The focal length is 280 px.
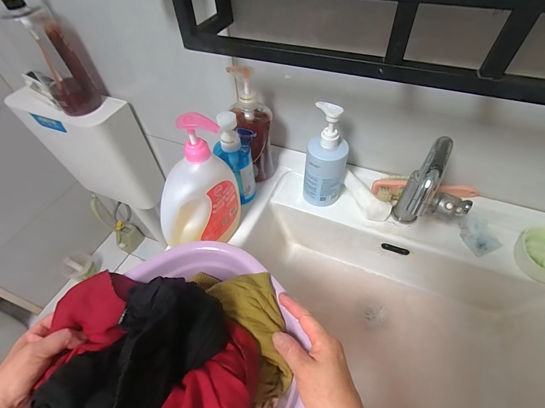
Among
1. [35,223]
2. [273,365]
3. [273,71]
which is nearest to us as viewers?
[273,365]

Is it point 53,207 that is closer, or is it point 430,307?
point 430,307

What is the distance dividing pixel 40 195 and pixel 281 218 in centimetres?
112.5

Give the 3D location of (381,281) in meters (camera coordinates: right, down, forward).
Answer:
(0.235, 0.167, 0.606)

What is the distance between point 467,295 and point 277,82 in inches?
23.20

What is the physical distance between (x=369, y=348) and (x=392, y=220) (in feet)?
0.81

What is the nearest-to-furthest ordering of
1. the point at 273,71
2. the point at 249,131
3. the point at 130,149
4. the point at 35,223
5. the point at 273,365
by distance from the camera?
the point at 273,365, the point at 249,131, the point at 273,71, the point at 130,149, the point at 35,223

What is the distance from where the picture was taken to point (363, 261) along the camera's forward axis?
2.095ft

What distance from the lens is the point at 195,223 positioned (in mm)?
443

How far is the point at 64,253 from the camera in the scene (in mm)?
1324

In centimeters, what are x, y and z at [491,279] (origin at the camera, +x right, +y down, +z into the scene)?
(42.8, 14.8, 55.2)

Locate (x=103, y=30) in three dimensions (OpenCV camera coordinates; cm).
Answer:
(-39.1, -40.3, 65.5)

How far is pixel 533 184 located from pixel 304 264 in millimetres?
463

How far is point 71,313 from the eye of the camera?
0.33 m

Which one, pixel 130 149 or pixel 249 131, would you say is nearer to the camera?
pixel 249 131

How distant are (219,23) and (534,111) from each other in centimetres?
50.1

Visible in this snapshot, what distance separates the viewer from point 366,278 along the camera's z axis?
0.61m

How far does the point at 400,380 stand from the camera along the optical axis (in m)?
0.50

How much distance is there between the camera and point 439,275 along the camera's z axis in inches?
23.83

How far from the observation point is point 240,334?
0.31 m

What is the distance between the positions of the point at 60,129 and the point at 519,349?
108.6 centimetres

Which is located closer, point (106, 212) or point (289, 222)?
point (289, 222)

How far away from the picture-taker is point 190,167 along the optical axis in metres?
0.41
